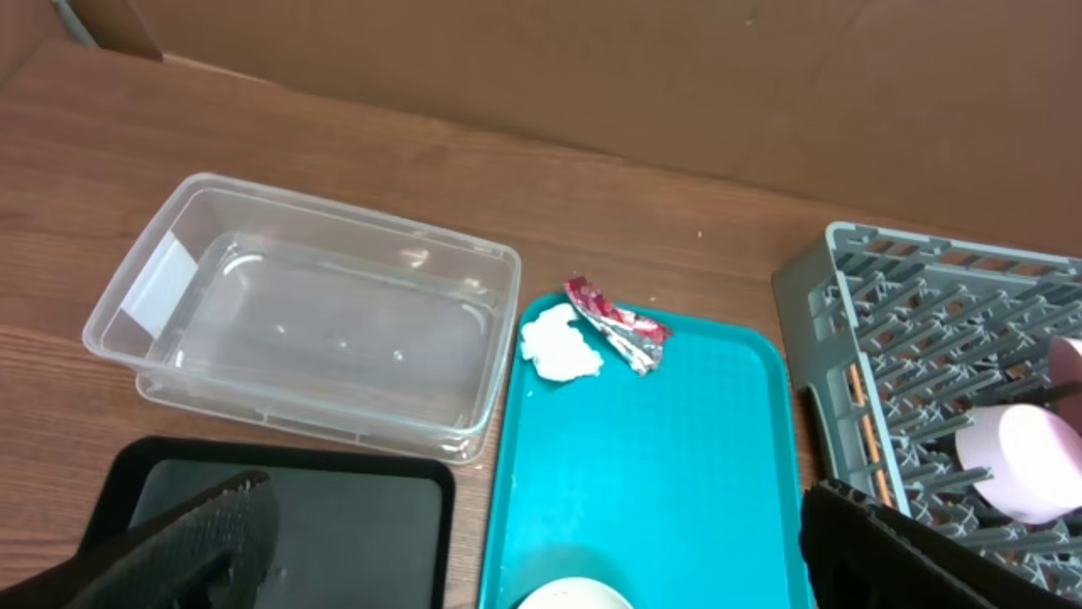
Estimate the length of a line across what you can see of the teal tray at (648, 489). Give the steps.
Actual size ≈ 30.7 cm
Opposite edges: (499, 458), (795, 458)
Apparent size = 795 − 499 = 296 px
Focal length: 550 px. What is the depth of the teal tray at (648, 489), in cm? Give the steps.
Depth = focal length × actual size / apparent size = 550 × 30.7 / 296 = 57.0 cm
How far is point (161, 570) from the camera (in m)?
0.067
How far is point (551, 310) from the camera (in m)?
0.576
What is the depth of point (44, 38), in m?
0.662
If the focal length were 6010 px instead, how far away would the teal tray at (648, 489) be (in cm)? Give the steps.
Depth = focal length × actual size / apparent size = 6010 × 30.7 / 296 = 623.3 cm
